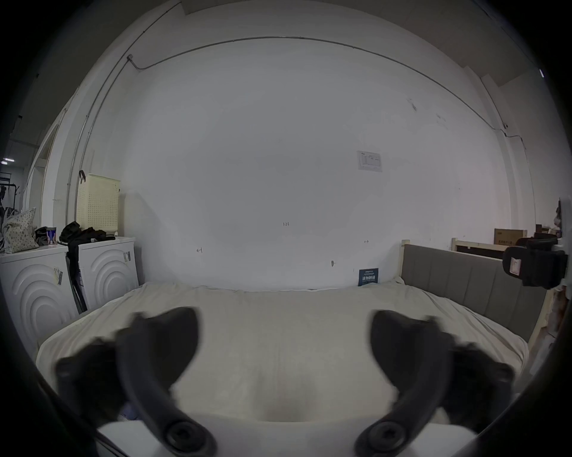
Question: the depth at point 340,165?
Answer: About 45.7 inches

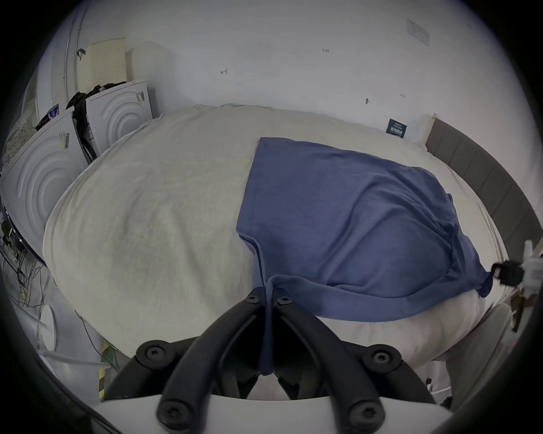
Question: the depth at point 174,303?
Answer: About 5.6 inches

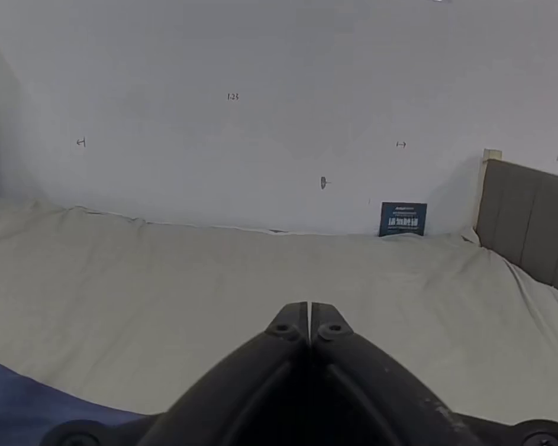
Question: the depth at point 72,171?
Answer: About 48.8 inches

